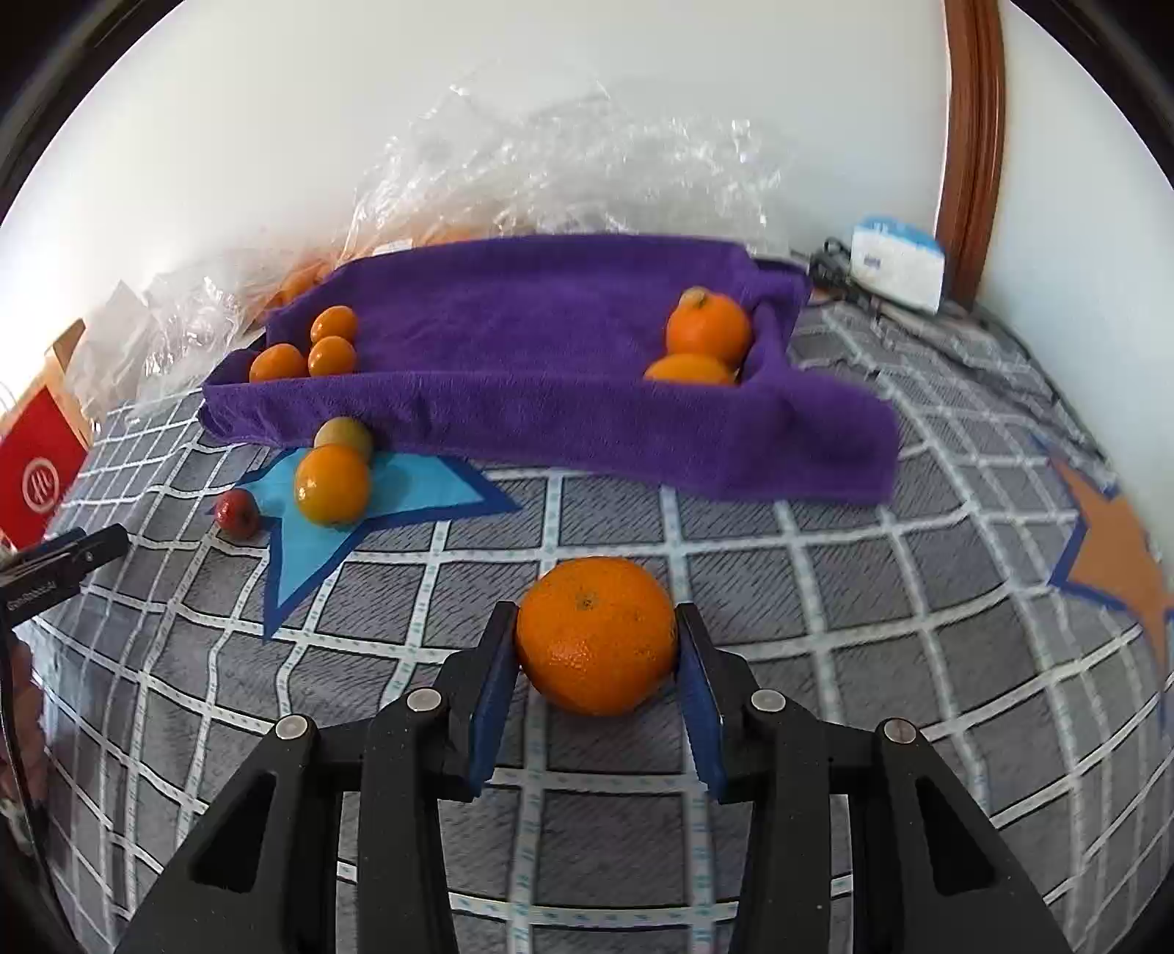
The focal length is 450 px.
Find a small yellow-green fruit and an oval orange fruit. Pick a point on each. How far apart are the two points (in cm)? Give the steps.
Small yellow-green fruit: at (348, 432), depth ≈ 17.7 cm
Oval orange fruit: at (687, 369), depth ≈ 17.4 cm
Offset across the image ≈ 14.7 cm
Depth offset = 17.7 - 17.4 = 0.3 cm
Distance = √(offset across the image² + depth offset²) = √(14.7² + 0.3²) = 14.7 cm
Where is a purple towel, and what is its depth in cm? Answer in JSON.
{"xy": [499, 349], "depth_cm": 24.3}
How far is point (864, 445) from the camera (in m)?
0.149
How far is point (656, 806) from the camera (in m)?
0.096
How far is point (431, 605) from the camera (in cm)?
14.1
